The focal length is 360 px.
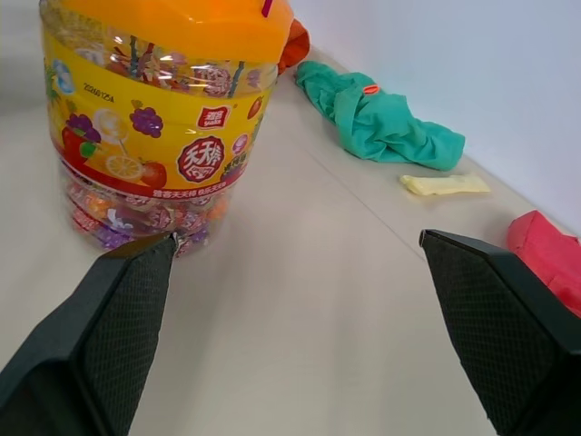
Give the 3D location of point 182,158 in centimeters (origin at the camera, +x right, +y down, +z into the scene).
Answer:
(-5.6, -3.1, 19.4)

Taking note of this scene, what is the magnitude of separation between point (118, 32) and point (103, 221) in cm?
12.5

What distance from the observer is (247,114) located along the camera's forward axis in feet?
0.65

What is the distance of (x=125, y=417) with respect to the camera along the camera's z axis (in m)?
0.07

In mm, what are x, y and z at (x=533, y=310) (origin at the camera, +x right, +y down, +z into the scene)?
(43, 17, 61)

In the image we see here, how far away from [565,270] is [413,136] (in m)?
0.25

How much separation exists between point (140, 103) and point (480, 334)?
0.17 m

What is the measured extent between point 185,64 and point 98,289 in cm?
12.5

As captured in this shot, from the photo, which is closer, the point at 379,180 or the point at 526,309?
the point at 526,309

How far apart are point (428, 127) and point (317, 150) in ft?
0.65

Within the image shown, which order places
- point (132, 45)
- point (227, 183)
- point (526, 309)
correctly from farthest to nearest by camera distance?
point (227, 183) → point (132, 45) → point (526, 309)

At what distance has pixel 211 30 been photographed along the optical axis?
0.493 feet

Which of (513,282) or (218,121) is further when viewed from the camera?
(218,121)

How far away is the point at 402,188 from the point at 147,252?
17.54 inches

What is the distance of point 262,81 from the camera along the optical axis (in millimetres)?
192

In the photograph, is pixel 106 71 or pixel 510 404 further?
pixel 106 71

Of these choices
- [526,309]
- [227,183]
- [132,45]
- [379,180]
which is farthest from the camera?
[379,180]

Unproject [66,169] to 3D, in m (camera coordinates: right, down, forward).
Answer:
(-0.130, -0.027, 0.209)

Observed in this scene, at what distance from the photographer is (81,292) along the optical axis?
6.5cm

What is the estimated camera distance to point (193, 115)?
177 millimetres

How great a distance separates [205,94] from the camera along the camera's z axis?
0.17m

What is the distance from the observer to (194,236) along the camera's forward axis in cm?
26.5

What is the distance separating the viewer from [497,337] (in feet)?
0.22
